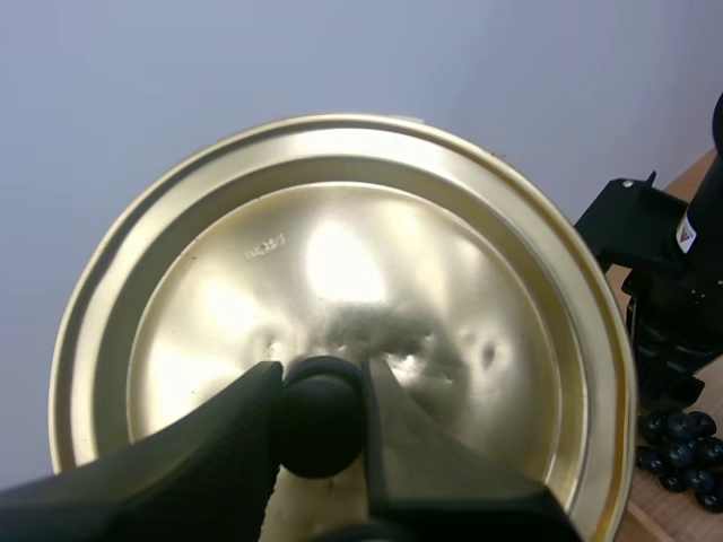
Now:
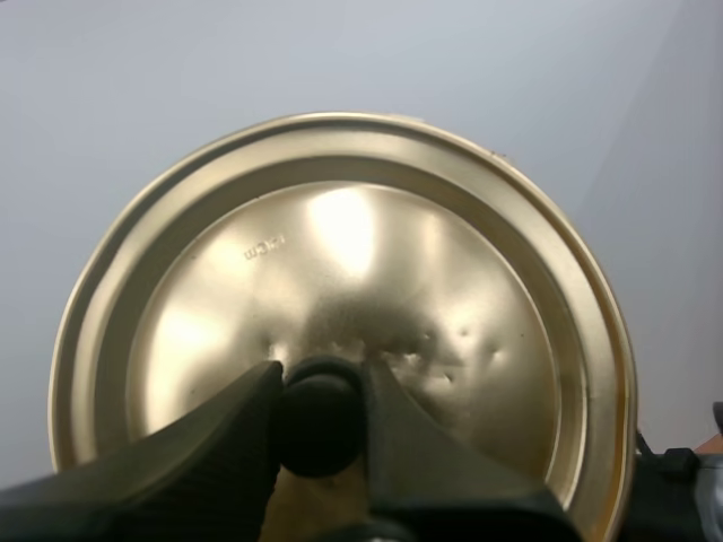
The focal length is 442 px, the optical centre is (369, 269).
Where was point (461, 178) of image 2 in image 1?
moved
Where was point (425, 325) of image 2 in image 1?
moved
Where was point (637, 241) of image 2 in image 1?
out of view
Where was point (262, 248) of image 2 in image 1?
moved
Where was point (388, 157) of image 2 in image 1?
moved
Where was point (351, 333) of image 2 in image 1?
moved
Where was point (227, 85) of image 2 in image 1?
out of view
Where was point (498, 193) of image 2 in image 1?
moved
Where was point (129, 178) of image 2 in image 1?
out of view
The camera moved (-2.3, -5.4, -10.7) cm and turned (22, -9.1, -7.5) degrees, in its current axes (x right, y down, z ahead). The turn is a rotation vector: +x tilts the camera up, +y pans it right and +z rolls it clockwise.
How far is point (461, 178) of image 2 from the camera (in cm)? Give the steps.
Match in image 1: it moved, so can't triangulate
Estimated depth ≈ 13.0 cm
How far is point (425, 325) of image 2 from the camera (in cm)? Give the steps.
Match in image 1: it moved, so can't triangulate
Estimated depth ≈ 13.7 cm
